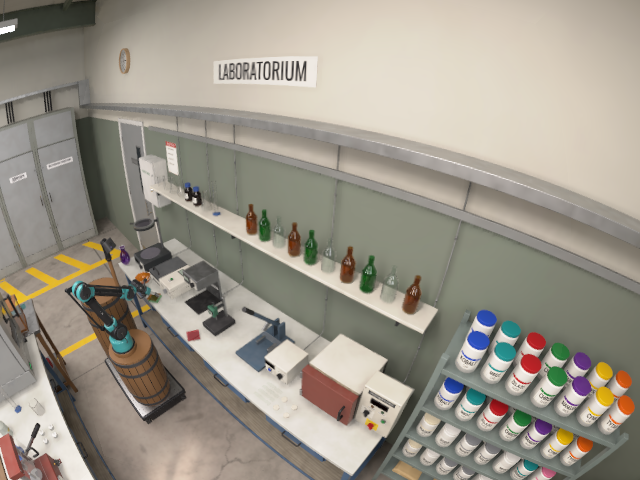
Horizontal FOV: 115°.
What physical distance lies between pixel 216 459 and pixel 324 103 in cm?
255.4

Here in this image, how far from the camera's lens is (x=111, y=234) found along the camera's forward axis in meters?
4.76

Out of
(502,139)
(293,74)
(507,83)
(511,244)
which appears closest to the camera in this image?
(507,83)

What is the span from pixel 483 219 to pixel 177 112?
2016 millimetres

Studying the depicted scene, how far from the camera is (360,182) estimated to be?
1493 millimetres

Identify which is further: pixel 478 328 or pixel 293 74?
pixel 293 74

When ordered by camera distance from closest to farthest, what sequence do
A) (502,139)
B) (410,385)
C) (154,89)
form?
(502,139) < (410,385) < (154,89)

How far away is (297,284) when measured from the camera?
2127 millimetres

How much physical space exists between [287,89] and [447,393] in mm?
1692

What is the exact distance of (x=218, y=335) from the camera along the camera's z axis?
206.0 cm

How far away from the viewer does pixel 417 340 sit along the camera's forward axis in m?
1.65

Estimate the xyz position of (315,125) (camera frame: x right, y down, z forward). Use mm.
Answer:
(-21, -525, 1402)

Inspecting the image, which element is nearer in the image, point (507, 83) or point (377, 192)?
point (507, 83)

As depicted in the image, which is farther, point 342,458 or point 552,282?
point 342,458

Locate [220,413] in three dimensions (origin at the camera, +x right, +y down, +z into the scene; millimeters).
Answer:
(-846, 1475, 2351)

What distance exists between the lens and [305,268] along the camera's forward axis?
168.6 centimetres

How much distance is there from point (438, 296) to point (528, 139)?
83.4 centimetres

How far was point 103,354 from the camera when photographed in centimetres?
266.6

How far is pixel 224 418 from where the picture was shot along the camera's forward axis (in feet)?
7.59

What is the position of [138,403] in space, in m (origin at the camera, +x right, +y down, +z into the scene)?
(-1.522, 1.371, 2.134)

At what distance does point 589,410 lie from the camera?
0.80m

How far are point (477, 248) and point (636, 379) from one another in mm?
1096

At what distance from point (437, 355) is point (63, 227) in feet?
18.26
